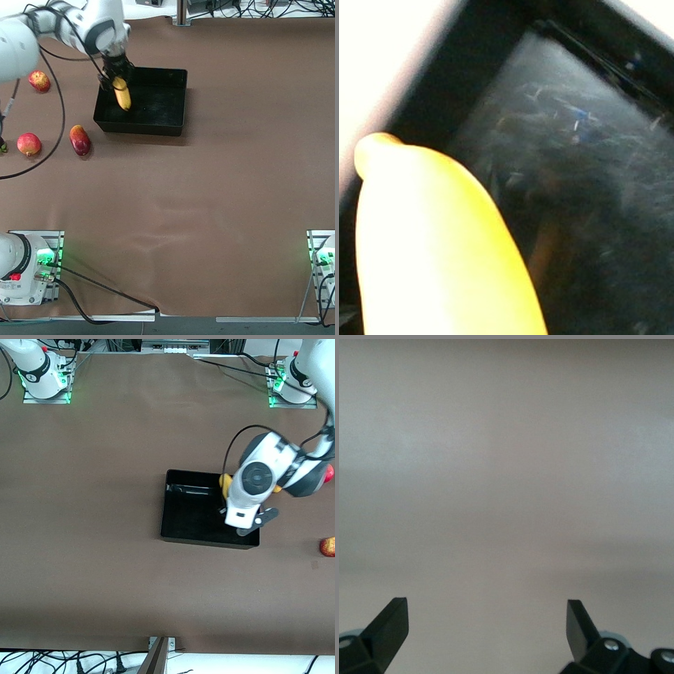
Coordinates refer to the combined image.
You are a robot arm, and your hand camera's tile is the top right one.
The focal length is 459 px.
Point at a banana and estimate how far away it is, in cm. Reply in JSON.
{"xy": [448, 313], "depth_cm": 9.5}
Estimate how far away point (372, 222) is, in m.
0.110
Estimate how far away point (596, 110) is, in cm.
24.4
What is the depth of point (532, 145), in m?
0.252
